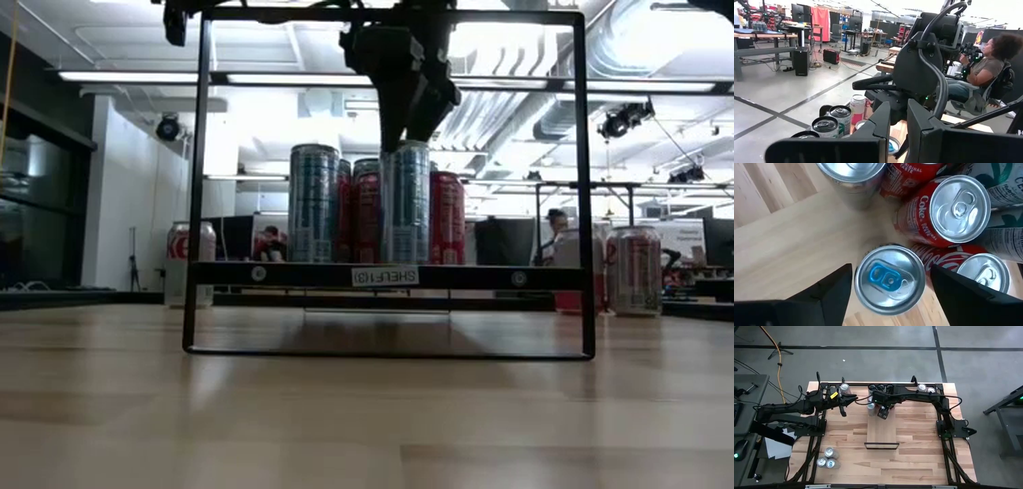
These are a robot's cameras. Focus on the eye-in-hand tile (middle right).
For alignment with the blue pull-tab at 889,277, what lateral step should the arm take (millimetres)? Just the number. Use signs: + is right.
-5
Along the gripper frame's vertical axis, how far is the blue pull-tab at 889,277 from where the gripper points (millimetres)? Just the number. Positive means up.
-3
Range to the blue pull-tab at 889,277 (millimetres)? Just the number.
104
